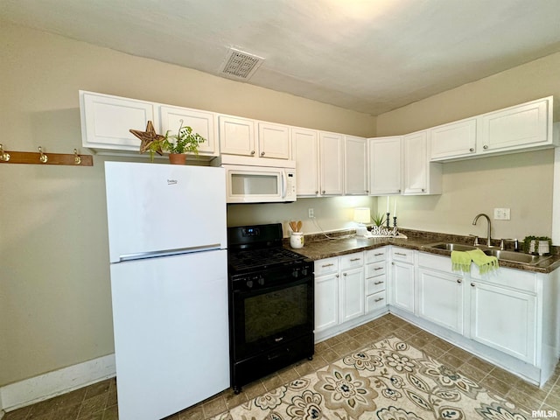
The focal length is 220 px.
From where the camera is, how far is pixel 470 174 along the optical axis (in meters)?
2.59

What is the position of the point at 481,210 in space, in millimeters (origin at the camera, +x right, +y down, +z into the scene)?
(2294, 5, 2508)

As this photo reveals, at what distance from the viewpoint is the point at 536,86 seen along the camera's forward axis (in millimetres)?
2111

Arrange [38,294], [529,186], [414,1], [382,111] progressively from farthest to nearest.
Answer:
[382,111] → [529,186] → [38,294] → [414,1]

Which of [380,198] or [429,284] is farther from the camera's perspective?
[380,198]

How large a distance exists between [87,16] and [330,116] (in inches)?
104

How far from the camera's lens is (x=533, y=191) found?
216 cm

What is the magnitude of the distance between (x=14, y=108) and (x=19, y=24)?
2.04 feet

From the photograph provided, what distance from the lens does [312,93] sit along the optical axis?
2803 mm

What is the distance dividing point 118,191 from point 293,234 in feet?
5.65

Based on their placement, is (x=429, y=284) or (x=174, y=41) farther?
(x=429, y=284)

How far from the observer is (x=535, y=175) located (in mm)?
2145

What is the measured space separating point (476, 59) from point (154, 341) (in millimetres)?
3620

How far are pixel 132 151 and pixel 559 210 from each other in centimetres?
380

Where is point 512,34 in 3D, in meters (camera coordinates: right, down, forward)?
(1.86, -1.40, 1.76)

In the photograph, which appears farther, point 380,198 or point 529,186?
point 380,198

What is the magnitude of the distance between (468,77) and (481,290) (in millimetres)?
2249

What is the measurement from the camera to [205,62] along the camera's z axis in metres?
2.12

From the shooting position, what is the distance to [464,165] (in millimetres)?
2643

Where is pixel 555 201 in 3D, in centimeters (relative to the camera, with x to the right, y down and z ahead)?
(254, -8, 203)

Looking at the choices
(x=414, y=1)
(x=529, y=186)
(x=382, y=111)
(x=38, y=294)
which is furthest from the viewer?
(x=382, y=111)

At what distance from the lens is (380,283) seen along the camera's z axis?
2.75 meters

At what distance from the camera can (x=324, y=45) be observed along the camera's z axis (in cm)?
189
